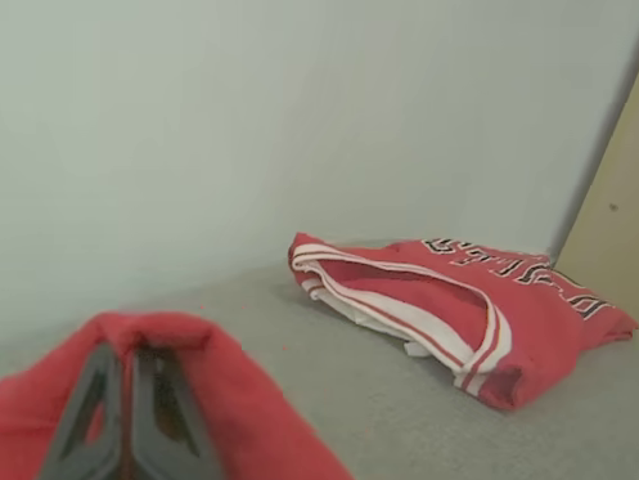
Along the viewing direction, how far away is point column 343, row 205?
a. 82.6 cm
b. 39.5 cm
a. 82.6 cm
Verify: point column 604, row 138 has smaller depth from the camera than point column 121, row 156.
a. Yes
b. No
b. No
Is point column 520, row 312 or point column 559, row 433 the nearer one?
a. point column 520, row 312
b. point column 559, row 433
b. point column 559, row 433
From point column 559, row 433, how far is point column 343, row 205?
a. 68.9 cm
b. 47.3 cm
b. 47.3 cm
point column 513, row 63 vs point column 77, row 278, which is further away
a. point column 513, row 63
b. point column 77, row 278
a. point column 513, row 63
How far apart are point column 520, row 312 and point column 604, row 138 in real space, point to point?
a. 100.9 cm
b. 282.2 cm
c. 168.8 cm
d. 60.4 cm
a. 100.9 cm
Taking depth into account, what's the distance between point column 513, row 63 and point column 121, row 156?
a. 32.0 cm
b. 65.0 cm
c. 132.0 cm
b. 65.0 cm
